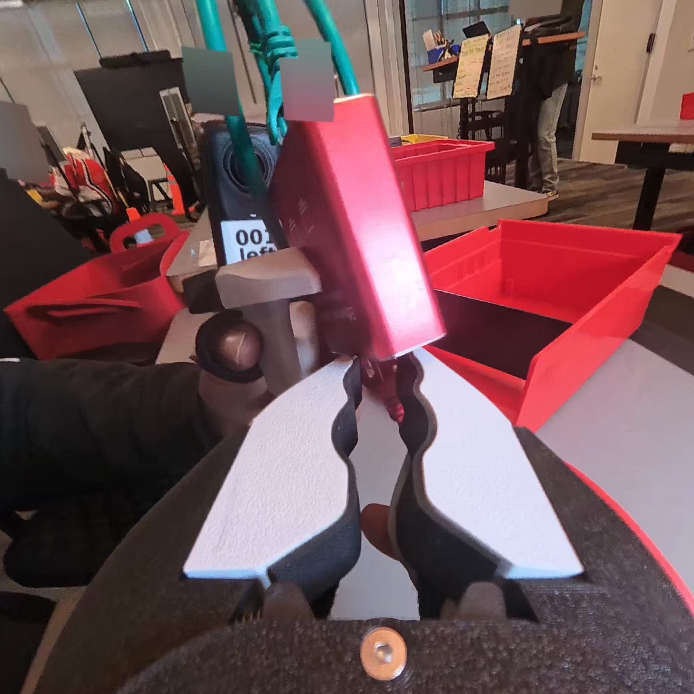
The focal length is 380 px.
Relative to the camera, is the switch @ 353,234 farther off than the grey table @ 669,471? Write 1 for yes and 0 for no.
0
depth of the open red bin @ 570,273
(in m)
0.462
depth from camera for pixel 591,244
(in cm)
43.6
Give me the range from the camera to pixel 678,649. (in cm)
4.5
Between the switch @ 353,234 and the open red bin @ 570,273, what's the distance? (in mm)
460
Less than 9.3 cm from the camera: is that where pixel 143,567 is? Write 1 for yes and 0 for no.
1
